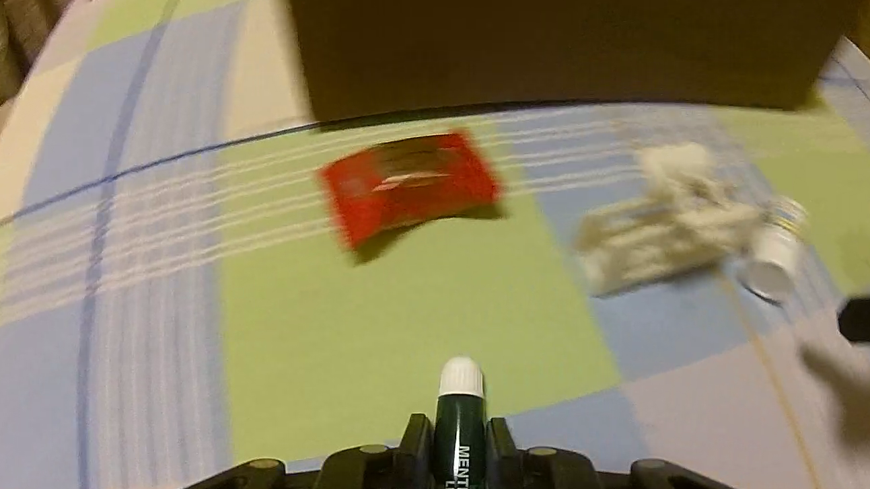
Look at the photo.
The red snack packet: how long?
Options: 4 centimetres | 7 centimetres | 1 centimetre | 2 centimetres
Answer:
7 centimetres
How wide is the red snack packet, for grasping purposes?
Options: 2 centimetres | 4 centimetres | 6 centimetres
Answer:
4 centimetres
What is the distance between the brown box at 423,1 and the red snack packet at 412,181, measured point to point?
Options: 8 centimetres | 4 centimetres
Answer:
8 centimetres
